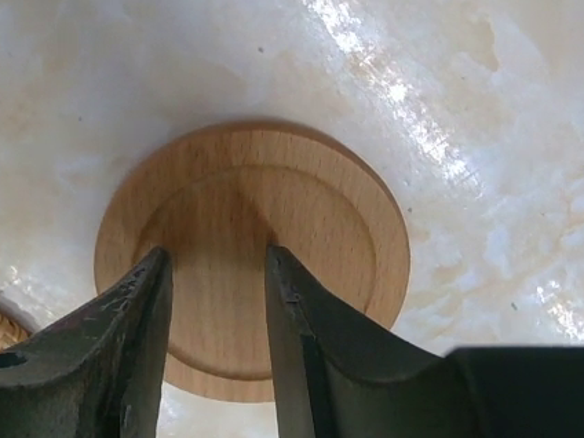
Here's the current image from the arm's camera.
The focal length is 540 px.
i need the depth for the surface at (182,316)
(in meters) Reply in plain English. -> Estimated at 0.159 metres.
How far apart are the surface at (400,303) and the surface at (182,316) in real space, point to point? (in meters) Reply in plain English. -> Around 0.065 metres.
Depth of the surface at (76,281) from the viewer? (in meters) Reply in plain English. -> 0.155 metres from the camera.
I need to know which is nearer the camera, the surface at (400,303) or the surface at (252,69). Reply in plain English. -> I'd say the surface at (252,69).
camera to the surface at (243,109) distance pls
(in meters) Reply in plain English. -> Estimated at 0.142 metres.
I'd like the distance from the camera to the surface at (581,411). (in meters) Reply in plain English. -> Close to 0.035 metres.
